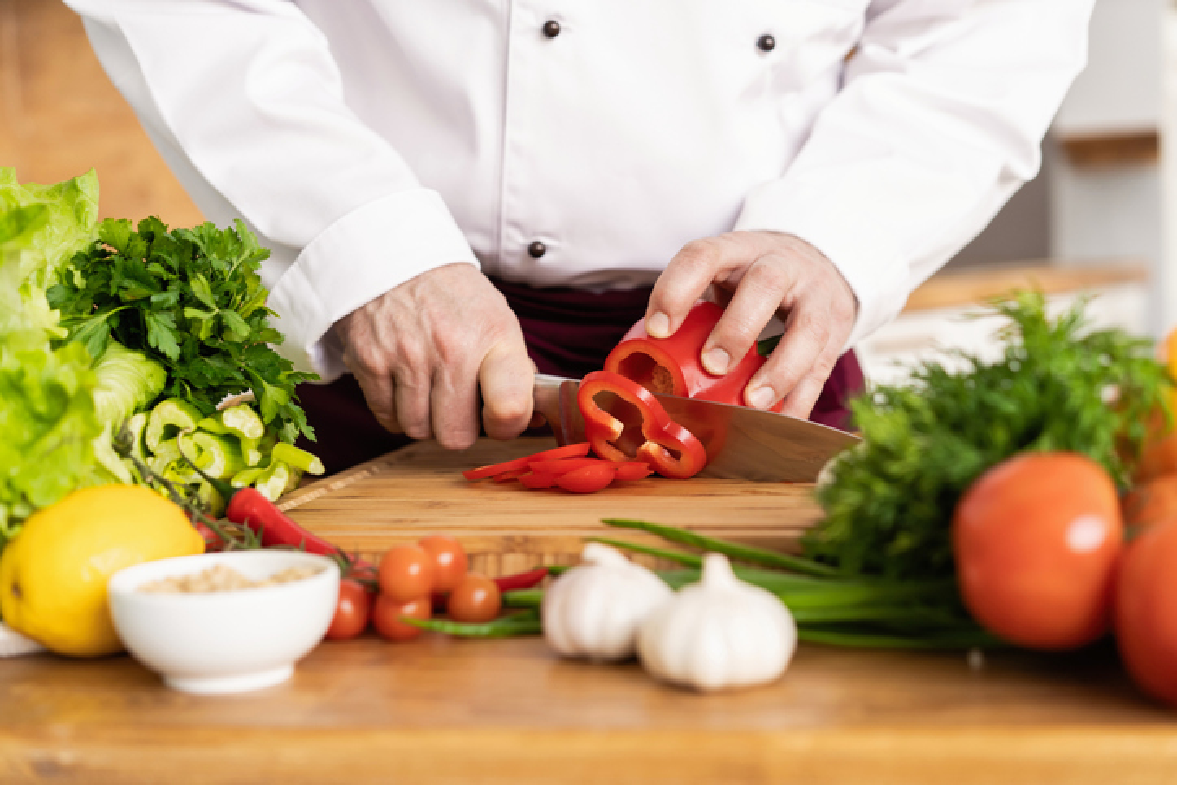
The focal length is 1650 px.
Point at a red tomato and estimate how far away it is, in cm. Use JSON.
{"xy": [1039, 550], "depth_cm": 60.4}
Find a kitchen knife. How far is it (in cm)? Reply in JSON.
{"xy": [717, 433], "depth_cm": 99.8}
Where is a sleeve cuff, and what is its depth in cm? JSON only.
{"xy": [360, 270], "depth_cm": 102.3}
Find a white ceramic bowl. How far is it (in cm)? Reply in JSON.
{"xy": [225, 620], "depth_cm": 63.9}
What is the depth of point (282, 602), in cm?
64.6
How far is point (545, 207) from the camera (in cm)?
113.2
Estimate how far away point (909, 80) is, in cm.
117.7
